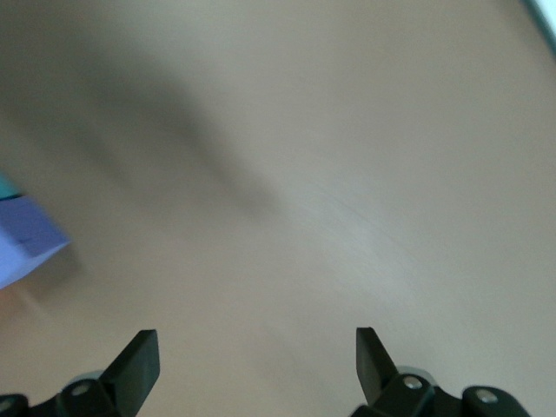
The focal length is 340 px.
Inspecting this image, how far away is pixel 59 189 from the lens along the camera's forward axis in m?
0.328

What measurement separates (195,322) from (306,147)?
21.9cm

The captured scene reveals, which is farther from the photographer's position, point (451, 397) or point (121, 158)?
point (121, 158)

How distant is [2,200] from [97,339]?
0.549 ft

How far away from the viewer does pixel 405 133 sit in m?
0.344

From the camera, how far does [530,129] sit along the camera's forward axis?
0.352m

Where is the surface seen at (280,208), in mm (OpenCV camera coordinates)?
(0, -2, 347)

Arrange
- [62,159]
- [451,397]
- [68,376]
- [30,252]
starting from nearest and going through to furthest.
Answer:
1. [451,397]
2. [30,252]
3. [62,159]
4. [68,376]

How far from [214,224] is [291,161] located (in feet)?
0.334

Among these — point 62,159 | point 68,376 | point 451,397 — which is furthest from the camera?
point 68,376

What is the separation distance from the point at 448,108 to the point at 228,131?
0.226m

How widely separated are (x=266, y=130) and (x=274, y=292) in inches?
6.67

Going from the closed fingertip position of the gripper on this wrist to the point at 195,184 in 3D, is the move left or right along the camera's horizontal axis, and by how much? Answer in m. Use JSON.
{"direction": "left", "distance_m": 0.073}

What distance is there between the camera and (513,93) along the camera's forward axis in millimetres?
344

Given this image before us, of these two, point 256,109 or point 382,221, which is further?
point 382,221

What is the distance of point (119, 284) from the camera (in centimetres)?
34.8

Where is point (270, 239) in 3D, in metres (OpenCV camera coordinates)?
(-0.010, 0.031, 0.351)

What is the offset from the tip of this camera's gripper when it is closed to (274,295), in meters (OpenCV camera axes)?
(0.004, 0.033, 0.198)

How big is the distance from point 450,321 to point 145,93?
0.407m

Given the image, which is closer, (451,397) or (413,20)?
(451,397)

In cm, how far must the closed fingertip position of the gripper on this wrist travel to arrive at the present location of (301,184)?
20.3

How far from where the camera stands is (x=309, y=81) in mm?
329

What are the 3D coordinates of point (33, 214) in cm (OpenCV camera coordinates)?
(-24.3, 0.4, 32.8)

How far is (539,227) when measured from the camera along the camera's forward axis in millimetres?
370

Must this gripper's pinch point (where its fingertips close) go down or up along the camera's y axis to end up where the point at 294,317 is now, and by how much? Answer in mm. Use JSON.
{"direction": "down", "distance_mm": 58}

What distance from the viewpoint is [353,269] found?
0.363 m

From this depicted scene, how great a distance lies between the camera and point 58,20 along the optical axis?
0.305 m
